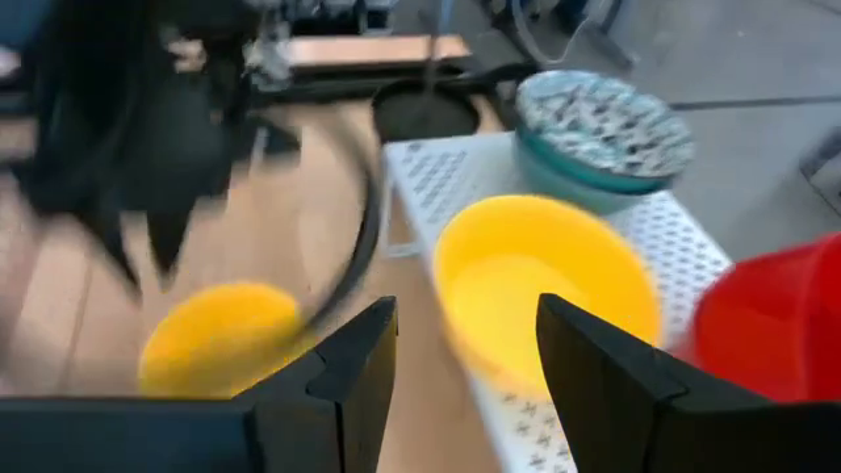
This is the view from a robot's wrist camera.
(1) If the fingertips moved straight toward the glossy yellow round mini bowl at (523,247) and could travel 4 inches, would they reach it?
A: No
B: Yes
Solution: A
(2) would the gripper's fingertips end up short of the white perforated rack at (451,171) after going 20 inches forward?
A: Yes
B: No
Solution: B
